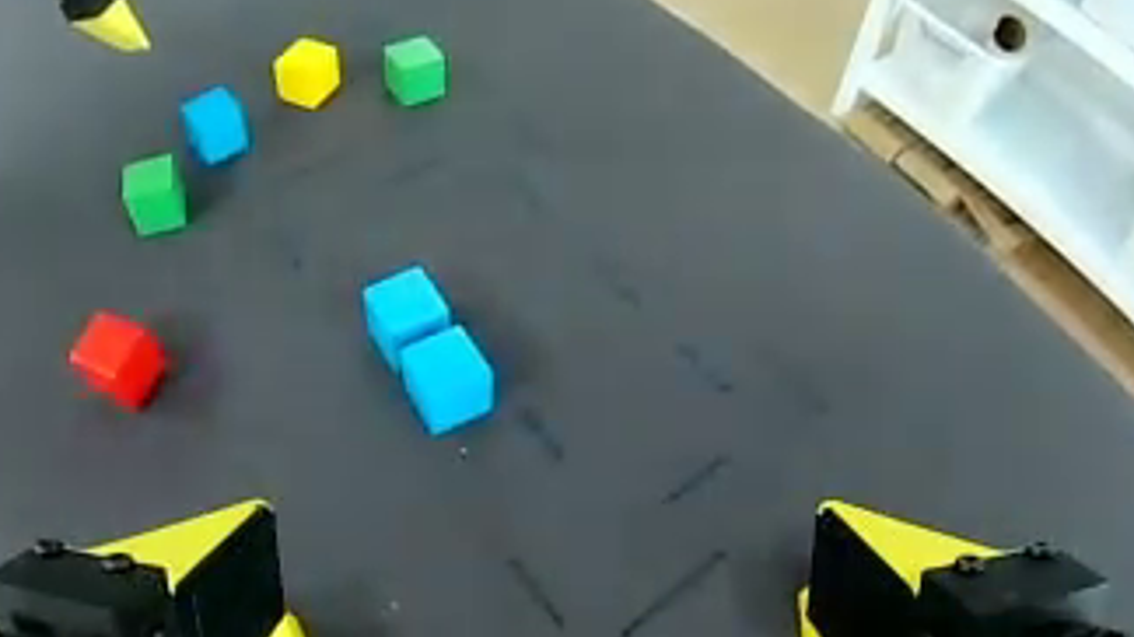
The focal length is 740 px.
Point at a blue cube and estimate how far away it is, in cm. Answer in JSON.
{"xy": [446, 369], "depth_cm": 30.2}
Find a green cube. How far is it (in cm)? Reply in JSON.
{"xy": [414, 61], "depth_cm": 44.3}
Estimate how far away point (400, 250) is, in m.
0.380
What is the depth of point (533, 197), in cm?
41.4
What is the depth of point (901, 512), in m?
0.305
